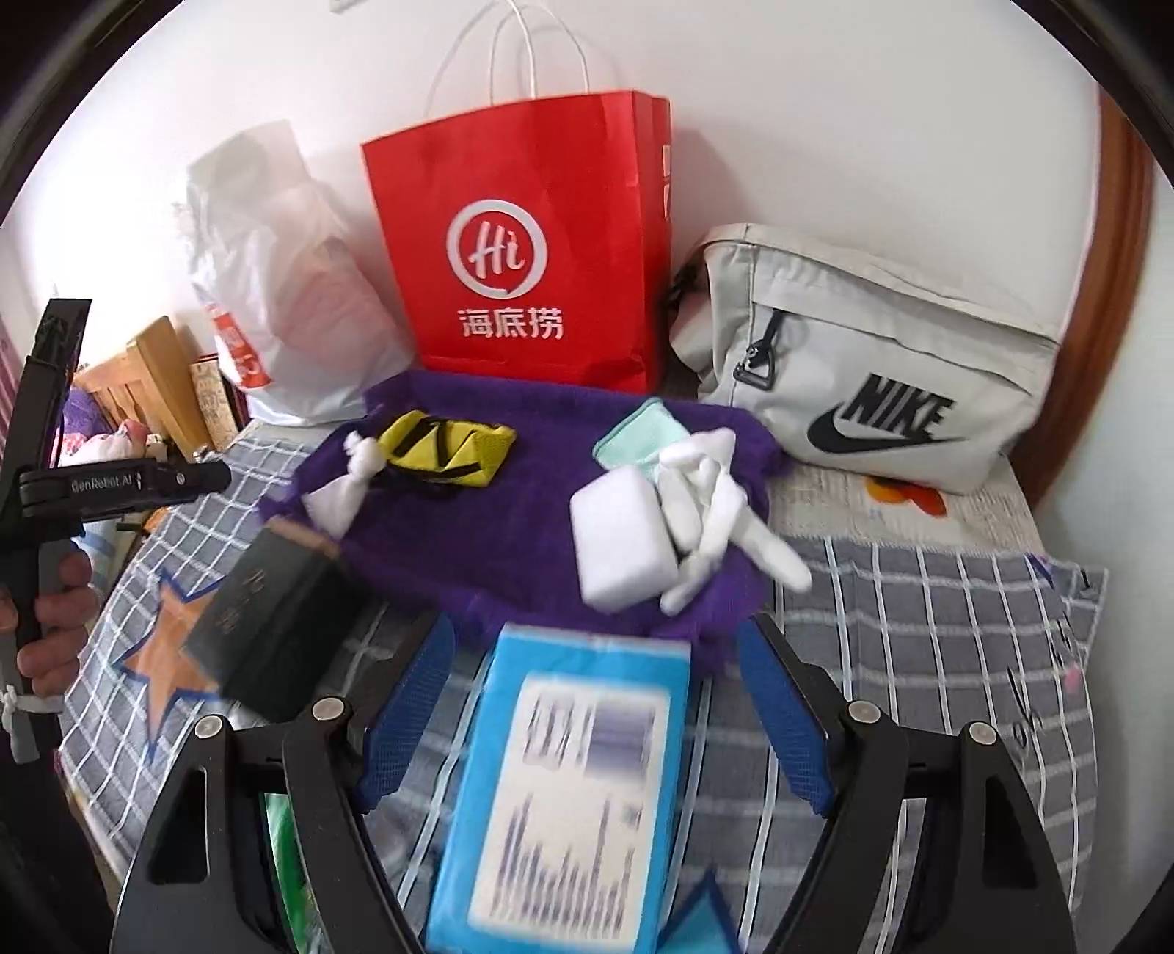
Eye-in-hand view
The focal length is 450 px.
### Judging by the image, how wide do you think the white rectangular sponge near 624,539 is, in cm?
roughly 5.6 centimetres

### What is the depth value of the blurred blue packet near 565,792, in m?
roughly 0.150 metres

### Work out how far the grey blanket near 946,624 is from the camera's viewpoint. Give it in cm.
roughly 23.8 centimetres

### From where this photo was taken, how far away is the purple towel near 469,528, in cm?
roughly 31.4 centimetres

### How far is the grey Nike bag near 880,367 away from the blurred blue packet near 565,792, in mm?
roughly 327 millimetres

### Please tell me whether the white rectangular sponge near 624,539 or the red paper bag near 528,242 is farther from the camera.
the red paper bag

